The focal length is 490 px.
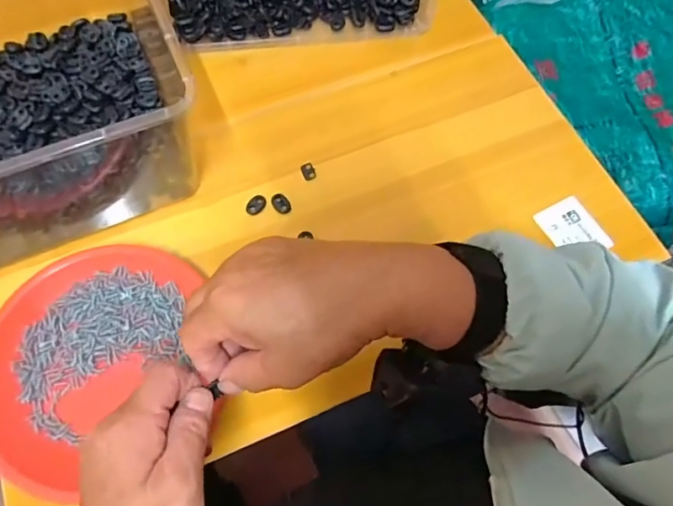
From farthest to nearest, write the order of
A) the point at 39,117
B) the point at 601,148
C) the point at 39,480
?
1. the point at 601,148
2. the point at 39,117
3. the point at 39,480

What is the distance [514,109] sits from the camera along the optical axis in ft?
1.681

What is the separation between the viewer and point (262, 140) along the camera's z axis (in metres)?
0.499

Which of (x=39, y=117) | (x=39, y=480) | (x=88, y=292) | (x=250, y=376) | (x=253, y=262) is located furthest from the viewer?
(x=39, y=117)

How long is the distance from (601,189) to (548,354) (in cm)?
29.5

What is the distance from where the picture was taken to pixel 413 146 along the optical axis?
494mm

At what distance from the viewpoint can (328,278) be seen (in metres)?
0.250

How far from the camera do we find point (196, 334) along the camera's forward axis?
0.227 metres

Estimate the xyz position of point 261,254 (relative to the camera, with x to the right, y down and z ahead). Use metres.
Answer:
(-0.043, 0.001, 0.274)

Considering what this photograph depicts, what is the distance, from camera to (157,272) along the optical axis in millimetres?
422

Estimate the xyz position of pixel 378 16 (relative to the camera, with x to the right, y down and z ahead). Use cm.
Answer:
(4.7, -26.3, 54.9)

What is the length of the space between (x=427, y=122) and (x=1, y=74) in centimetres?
44.5

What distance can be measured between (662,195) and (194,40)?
0.740 metres

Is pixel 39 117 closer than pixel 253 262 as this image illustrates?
No

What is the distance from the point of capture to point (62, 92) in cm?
47.3

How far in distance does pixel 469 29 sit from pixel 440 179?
0.635ft

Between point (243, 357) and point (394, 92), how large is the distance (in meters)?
0.381

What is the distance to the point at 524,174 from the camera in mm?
493

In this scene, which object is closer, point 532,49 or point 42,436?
point 42,436

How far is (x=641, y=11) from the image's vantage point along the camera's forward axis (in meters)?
0.851

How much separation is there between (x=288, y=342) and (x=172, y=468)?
8.5cm

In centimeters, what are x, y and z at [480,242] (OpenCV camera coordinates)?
(8.4, -0.6, 29.3)

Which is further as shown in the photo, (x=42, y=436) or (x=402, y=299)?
(x=42, y=436)
